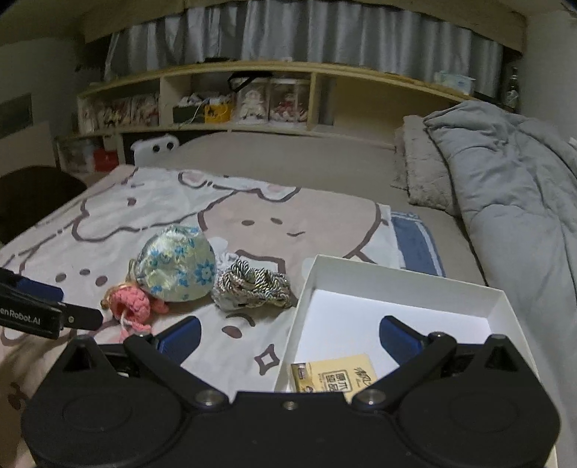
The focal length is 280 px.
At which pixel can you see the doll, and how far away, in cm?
(133, 303), 24.8 cm

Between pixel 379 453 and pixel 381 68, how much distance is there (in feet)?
4.542

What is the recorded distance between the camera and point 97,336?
24.1 centimetres

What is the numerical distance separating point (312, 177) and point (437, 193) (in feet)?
1.092

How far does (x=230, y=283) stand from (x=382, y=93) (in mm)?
1190

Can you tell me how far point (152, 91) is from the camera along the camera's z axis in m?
1.230

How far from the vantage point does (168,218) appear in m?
0.470

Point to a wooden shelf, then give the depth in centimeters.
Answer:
(251, 127), 109.0 centimeters

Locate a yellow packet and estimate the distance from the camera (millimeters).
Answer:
[332,374], 210 millimeters

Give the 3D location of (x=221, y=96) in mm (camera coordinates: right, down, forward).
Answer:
(-314, -647, 1150)

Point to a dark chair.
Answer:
(31, 193)

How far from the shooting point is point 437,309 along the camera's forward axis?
315 mm

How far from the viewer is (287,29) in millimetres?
1075

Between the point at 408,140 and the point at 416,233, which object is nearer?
the point at 416,233

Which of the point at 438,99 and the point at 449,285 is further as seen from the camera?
the point at 438,99

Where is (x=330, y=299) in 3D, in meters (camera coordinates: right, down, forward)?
(0.051, 0.079, 0.327)

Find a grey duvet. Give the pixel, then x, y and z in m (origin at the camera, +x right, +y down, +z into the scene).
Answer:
[516,185], at (0.493, -0.114, 0.440)

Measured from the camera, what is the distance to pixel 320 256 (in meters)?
0.322

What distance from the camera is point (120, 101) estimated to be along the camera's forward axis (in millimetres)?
1259

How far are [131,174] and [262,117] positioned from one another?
691mm

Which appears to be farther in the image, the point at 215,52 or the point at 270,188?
the point at 215,52

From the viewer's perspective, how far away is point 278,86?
106.2cm
